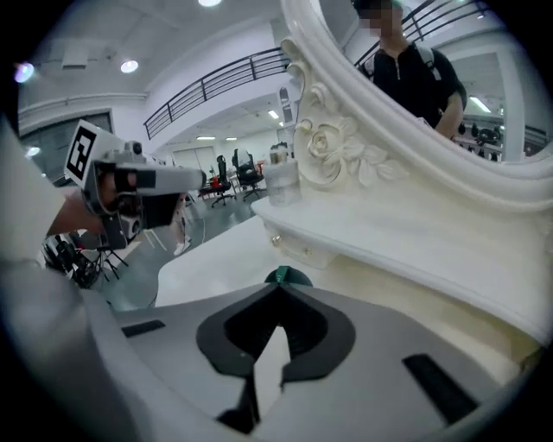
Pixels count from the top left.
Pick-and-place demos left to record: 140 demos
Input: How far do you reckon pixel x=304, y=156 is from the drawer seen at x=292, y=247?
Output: 18.4 centimeters.
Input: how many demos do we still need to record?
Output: 140 demos
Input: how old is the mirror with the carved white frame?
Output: Can't tell its age from the photo.
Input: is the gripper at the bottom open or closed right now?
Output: Looks mostly closed
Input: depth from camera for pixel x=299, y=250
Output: 21.9 centimeters.
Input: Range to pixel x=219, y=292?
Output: 20.9 centimeters.
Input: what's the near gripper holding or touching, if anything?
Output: There's a dark green rounded object at its fingertips, seemingly being held.
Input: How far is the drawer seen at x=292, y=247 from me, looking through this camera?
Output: 22.7 centimeters.
